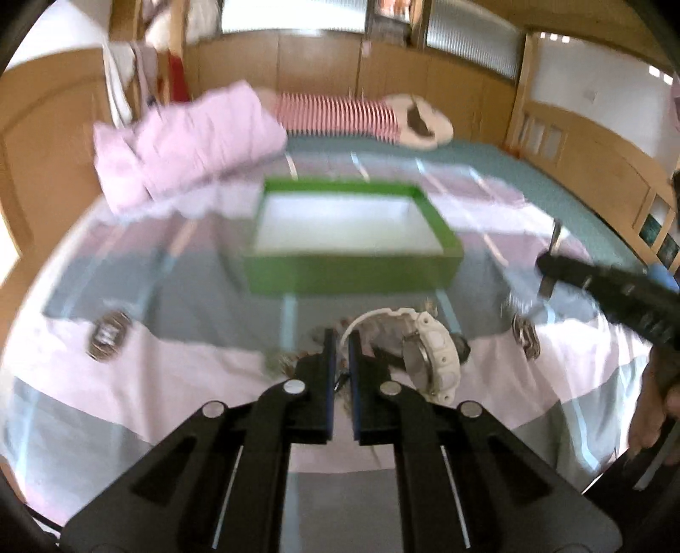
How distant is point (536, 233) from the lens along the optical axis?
1.709 ft

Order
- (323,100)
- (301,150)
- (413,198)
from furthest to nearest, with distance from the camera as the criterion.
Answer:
(323,100), (301,150), (413,198)

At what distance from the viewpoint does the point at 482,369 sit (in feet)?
0.845

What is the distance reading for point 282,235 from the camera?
40.9 cm

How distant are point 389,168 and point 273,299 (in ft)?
1.766

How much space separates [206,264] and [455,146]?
1203 mm

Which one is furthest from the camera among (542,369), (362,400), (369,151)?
(369,151)

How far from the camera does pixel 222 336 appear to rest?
0.875 ft

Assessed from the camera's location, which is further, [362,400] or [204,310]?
[204,310]

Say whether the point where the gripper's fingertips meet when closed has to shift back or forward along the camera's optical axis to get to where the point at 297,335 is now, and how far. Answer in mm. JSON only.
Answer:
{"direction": "forward", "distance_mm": 151}

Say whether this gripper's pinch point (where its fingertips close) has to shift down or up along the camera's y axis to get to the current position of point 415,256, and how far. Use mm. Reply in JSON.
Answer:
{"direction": "up", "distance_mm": 51}

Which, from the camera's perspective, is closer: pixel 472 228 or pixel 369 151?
pixel 472 228

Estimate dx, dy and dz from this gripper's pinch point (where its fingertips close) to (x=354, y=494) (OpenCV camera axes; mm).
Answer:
(12, 155, 29)

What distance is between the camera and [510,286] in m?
0.328

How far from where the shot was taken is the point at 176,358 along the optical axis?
23.4cm

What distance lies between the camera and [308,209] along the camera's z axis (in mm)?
451

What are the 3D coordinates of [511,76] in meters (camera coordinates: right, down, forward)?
(1.064, -1.208, 1.018)

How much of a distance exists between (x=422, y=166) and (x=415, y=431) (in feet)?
2.620

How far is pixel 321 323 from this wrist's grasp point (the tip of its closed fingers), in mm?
170

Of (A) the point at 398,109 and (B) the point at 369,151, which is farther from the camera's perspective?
(A) the point at 398,109

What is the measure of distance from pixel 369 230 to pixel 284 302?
0.202m

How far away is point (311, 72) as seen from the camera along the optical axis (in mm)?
949

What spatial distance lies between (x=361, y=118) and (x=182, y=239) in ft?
2.824

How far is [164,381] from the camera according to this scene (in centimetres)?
21.1

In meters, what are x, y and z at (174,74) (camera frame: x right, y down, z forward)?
(-0.700, -0.824, 0.694)

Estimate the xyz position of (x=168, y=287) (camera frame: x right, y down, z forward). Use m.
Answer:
(-0.238, 0.024, 0.306)

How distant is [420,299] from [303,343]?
0.537 feet
